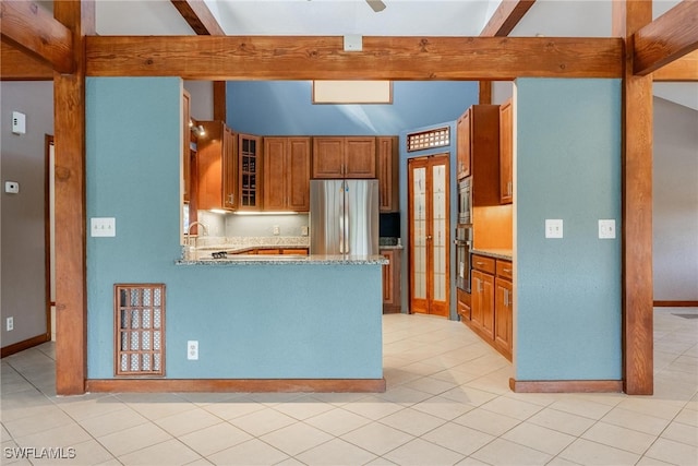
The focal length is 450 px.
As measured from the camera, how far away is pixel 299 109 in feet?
20.9

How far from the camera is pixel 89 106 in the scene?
302 cm

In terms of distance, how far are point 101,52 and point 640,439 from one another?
3.92 meters

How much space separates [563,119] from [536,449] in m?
2.07

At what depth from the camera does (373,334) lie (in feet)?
9.87

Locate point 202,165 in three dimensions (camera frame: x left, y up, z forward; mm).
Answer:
(1779, 820, 5480)

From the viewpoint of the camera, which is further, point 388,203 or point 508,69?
point 388,203

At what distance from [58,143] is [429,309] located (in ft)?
14.4

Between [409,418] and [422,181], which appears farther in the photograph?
[422,181]

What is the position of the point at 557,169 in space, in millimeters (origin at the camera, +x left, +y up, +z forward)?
(-1403, 425, 3035)

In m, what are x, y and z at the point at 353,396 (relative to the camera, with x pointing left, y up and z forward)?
(-0.03, -1.06, 2.92)

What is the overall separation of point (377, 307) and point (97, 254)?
1.90 m

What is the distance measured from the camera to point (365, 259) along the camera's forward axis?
10.0 ft

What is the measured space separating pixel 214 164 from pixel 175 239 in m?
2.63

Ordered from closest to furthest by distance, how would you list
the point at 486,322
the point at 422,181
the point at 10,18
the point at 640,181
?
the point at 10,18 → the point at 640,181 → the point at 486,322 → the point at 422,181

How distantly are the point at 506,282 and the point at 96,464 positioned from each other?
3.02 m

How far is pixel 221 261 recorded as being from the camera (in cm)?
300

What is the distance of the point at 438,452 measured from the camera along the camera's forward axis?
2.18 meters

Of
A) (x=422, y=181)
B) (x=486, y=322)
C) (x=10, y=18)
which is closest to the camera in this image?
(x=10, y=18)

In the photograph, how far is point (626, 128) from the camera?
2.97 meters

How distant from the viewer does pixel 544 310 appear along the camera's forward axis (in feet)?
9.95

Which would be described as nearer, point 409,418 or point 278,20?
point 409,418

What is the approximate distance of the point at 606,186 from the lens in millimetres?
3021
